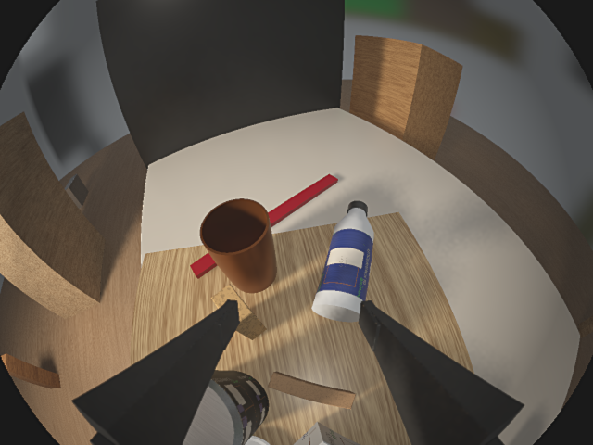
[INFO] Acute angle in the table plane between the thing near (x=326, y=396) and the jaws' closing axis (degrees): 18
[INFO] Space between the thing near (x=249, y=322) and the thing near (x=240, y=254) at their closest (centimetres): 1.7
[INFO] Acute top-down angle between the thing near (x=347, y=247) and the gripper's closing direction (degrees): 73
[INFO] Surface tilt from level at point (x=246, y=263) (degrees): 89
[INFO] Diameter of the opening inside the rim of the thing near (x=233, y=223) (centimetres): 6.4
